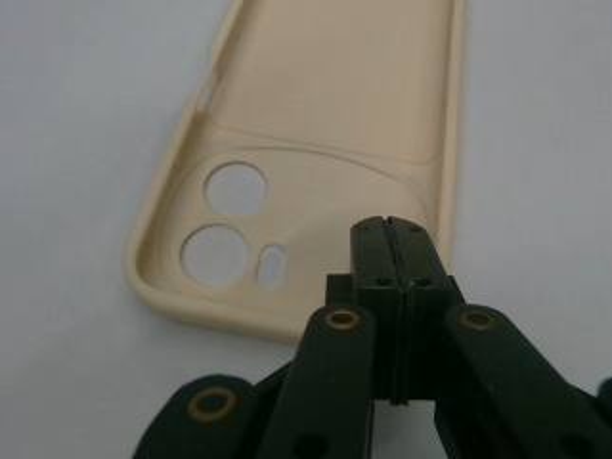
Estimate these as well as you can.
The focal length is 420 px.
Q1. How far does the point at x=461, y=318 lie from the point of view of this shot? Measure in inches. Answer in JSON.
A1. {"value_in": 2.7}

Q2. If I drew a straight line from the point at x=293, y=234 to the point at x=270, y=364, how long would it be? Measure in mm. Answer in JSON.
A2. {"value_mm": 31}

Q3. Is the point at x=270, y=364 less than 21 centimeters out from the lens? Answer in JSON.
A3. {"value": true}

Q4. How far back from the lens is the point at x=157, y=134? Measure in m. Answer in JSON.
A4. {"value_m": 0.133}

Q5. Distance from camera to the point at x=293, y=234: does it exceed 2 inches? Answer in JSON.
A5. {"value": true}

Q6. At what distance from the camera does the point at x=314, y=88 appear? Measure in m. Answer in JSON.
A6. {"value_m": 0.140}

